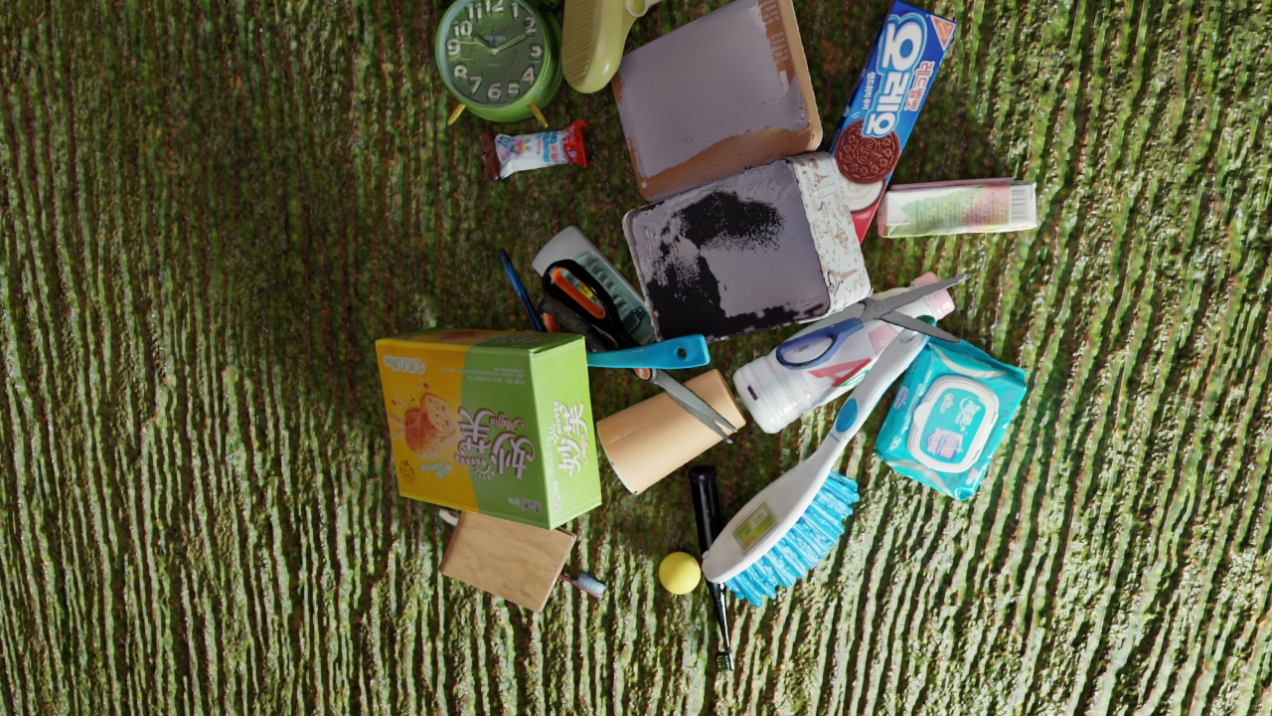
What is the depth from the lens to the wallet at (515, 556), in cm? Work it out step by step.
Edges: (452, 531), (559, 574)
Physical size across the line of sight ≈ 11.4 cm
Size in pixels = √((559 − 452)² + (574 − 531)²) = 115 px
Focal length ≈ 910 px
Distance = focal length × physical size / size in pixels = 910 × 11.4 / 115 = 90.2 cm
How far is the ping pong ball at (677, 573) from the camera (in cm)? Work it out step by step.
Edges: (679, 551), (679, 594)
Physical size across the line of sight ≈ 4.2 cm
Size in pixels = 594 − 551 = 43 px
Distance = focal length × physical size / size in pixels = 910 × 4.2 / 43 = 88.9 cm
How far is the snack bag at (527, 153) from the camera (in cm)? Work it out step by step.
Edges: (483, 157), (584, 143)
Physical size across the line of sight ≈ 9.3 cm
Size in pixels = √((584 − 483)² + (157 − 143)²) = 102 px
Distance = focal length × physical size / size in pixels = 910 × 9.3 / 102 = 83.0 cm
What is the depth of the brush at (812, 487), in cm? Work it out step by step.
Edges: (927, 338), (708, 580)
Physical size across the line of sight ≈ 29.1 cm
Size in pixels = √((927 − 708)² + (580 − 338)²) = 326 px
Distance = focal length × physical size / size in pixels = 910 × 29.1 / 326 = 81.2 cm
